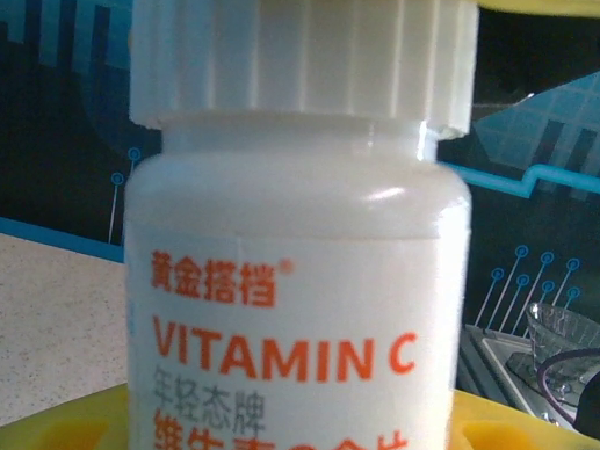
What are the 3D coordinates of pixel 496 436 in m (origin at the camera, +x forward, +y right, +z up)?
(0.071, 0.030, -0.033)

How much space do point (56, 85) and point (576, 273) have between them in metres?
0.738

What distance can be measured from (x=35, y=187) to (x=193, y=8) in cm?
67.0

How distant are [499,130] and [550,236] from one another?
0.534 ft

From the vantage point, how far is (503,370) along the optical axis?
0.552 meters

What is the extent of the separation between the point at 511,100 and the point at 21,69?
635 millimetres

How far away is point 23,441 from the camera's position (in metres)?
0.062

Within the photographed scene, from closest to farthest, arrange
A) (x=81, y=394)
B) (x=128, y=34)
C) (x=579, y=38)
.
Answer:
(x=579, y=38) → (x=81, y=394) → (x=128, y=34)

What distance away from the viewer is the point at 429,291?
51mm

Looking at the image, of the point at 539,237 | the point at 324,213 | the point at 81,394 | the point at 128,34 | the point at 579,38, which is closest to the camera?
the point at 324,213

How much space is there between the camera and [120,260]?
0.611m

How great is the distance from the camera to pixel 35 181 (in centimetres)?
60.9

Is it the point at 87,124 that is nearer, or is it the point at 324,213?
the point at 324,213

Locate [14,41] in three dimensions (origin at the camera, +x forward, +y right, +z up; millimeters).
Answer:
(552, -361, 233)

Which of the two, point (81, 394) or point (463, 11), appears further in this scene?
point (81, 394)

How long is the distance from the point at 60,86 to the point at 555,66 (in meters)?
0.612

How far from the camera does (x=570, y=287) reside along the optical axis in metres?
0.638

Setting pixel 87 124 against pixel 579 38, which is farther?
pixel 87 124

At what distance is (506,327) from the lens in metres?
0.657

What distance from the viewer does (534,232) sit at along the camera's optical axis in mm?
615

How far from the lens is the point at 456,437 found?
0.066m

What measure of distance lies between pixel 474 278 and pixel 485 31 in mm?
581

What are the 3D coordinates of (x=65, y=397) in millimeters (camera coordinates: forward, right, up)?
(342, -185, -136)
